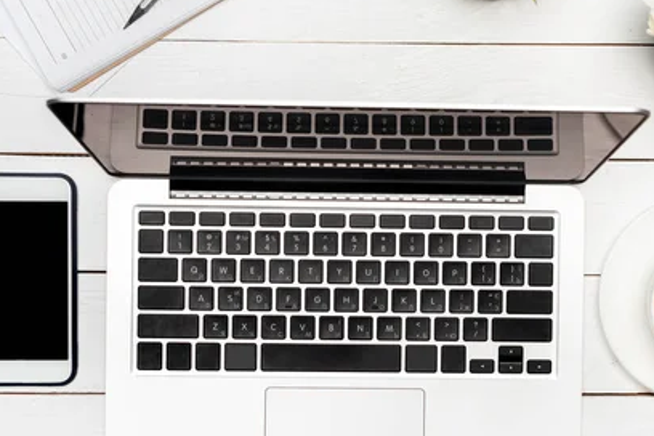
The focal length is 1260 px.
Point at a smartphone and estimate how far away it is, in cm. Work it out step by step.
Pixel: (23, 279)
Opposite edges: (23, 175), (23, 383)
Apparent size = 383 − 175 = 208 px
Physical size ≈ 14.1 cm
Depth = focal length × physical size ÷ apparent size = 1260 × 14.1 ÷ 208 = 85.4 cm
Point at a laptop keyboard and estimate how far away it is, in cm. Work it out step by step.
Pixel: (343, 294)
Opposite edges: (135, 290), (552, 294)
Apparent size = √((552 − 135)² + (294 − 290)²) = 417 px
Physical size ≈ 27.6 cm
Depth = focal length × physical size ÷ apparent size = 1260 × 27.6 ÷ 417 = 83.4 cm
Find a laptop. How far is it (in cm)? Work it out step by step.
Pixel: (343, 306)
Opposite edges: (108, 297), (579, 311)
Apparent size = √((579 − 108)² + (311 − 297)²) = 471 px
Physical size ≈ 31.2 cm
Depth = focal length × physical size ÷ apparent size = 1260 × 31.2 ÷ 471 = 83.5 cm
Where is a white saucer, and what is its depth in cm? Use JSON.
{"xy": [646, 266], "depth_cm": 85.9}
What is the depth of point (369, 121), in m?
0.78
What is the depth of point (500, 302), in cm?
83.7
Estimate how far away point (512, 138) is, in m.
0.78
